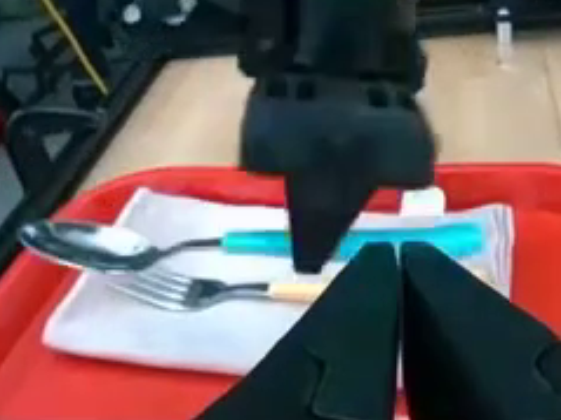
Estimate depth: point (109, 141).
(A) 1054mm
(B) 587mm
(C) 327mm
=> B
What's the 3D distance point (454, 376) to point (80, 188)?
(A) 488mm
(B) 728mm
=> A
camera distance: point (66, 205) less than point (454, 376)?
(A) No
(B) Yes
=> A
how about point (80, 188), is it farther than 1000mm from the camera
(A) No
(B) Yes
=> A
the depth at point (552, 78)?
(A) 542mm
(B) 318mm
=> A
